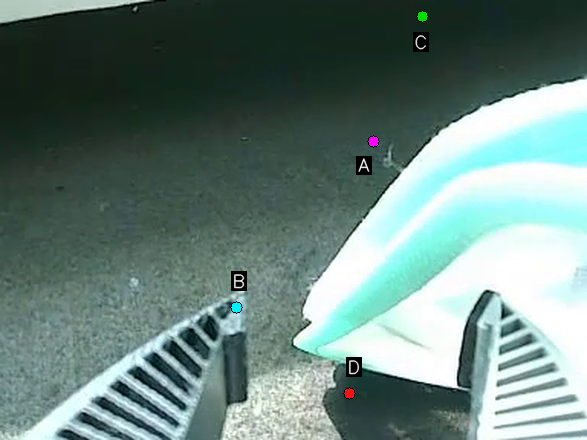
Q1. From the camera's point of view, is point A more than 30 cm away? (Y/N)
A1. Y

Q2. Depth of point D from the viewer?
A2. 29.3 cm

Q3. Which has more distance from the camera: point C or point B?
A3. Point C

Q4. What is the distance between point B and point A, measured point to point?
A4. 25.9 cm

